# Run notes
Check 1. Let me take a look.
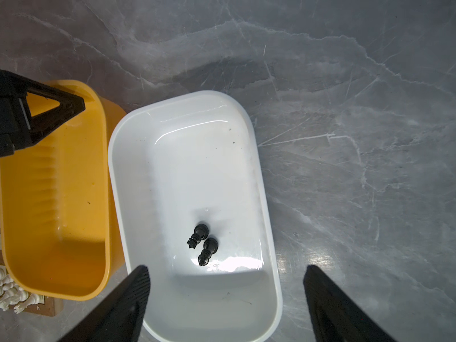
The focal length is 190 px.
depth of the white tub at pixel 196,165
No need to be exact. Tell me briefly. Estimated at 26 cm.
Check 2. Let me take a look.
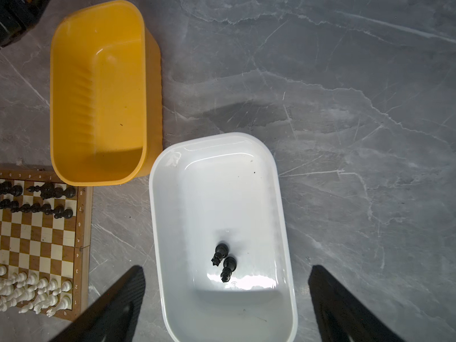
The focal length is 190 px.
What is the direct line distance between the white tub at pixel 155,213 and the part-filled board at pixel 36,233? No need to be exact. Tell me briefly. Straight line: 29 cm.
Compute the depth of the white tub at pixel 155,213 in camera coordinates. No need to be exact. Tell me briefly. 25 cm.
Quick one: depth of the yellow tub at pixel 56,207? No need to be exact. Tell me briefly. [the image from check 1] It's 30 cm away.
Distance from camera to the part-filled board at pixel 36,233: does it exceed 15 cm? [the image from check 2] Yes
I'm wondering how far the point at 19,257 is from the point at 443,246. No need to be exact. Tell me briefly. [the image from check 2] That's roughly 67 cm.
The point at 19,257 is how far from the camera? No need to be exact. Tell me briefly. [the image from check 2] Close to 36 cm.
